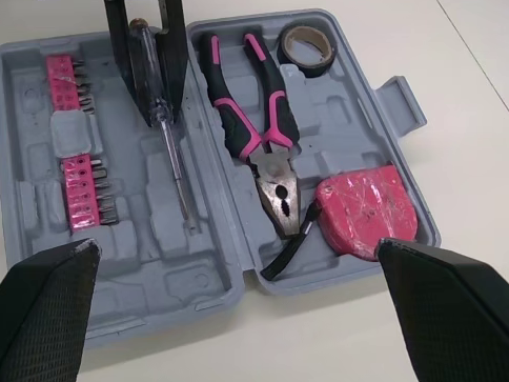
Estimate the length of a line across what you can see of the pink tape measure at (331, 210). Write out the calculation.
Real span ≈ 4.7 cm
Edges: (326, 179), (340, 254)
Span in pixels = √((340 - 326)² + (254 - 179)²) = 76 px
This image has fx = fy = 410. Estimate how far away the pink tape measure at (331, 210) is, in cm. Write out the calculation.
Distance from the camera = focal length × real span / span in pixels = 410 × 4.7 / 76 = 25.4 cm
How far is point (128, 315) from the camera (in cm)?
21.8
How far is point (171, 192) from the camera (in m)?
0.243
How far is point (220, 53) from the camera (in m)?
0.295
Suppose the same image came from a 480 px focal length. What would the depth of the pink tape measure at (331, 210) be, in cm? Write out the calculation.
Distance from the camera = focal length × real span / span in pixels = 480 × 4.7 / 76 = 29.7 cm
